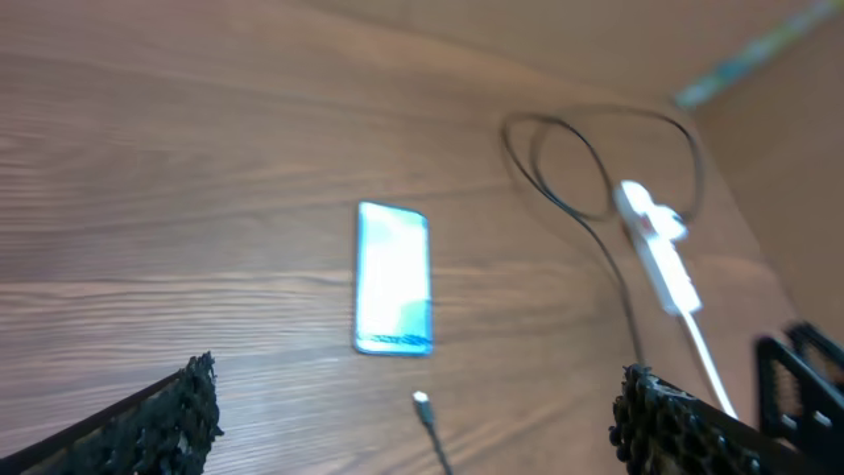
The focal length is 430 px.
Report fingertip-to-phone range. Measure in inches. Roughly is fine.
13 inches
